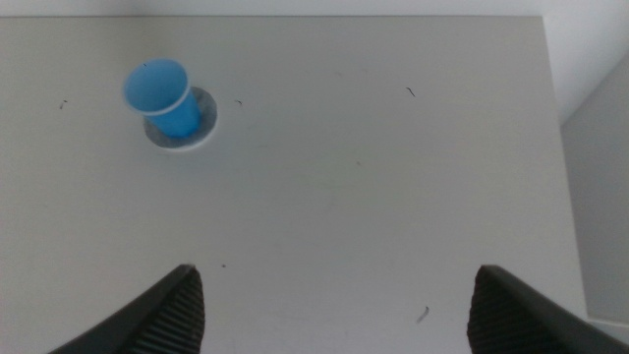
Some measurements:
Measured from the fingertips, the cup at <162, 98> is 16.4 inches away.
